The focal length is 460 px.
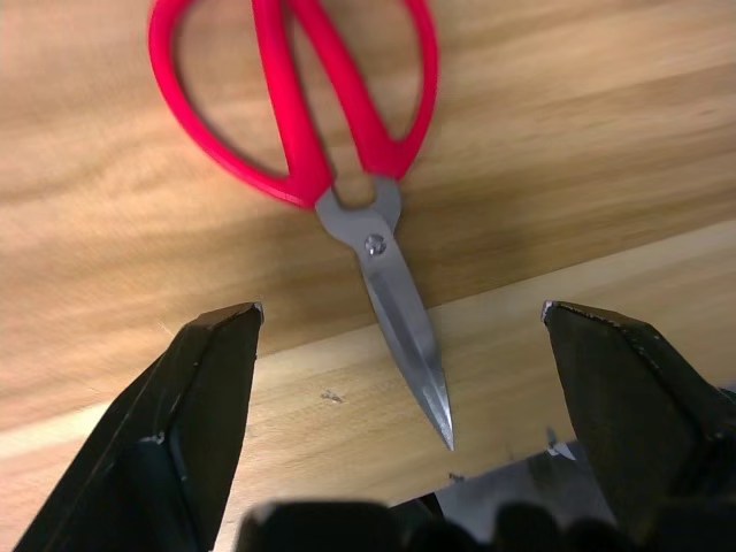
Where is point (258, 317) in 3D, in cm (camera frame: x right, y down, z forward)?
(-2.6, 0.9, 10.9)

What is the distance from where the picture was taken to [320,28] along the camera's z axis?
5.56 inches

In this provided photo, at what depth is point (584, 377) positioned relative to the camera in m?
0.090

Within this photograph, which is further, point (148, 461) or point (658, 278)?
point (658, 278)

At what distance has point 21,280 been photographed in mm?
130

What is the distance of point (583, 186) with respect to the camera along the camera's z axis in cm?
15.4

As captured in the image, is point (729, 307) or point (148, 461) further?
point (729, 307)

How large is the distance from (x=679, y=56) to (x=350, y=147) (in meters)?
0.129

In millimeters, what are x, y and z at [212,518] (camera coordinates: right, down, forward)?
(-25, 39, 73)

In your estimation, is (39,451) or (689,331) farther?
(689,331)

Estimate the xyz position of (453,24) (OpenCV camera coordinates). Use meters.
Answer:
(0.029, -0.087, 0.153)

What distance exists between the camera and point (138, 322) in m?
0.133

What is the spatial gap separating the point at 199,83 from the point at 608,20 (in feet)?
0.476

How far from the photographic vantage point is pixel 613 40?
16.2cm

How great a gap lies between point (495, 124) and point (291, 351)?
10.0 centimetres

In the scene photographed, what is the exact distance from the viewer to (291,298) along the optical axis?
139mm

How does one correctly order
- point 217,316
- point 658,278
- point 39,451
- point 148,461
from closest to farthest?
point 148,461 → point 217,316 → point 39,451 → point 658,278

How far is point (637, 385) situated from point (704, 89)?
0.152 metres

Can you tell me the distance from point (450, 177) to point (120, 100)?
0.105 m

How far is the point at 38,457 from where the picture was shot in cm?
12.7

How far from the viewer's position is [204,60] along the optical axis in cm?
14.2

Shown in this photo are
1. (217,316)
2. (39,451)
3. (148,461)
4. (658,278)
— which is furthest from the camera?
(658,278)

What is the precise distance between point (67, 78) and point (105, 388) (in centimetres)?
9.4
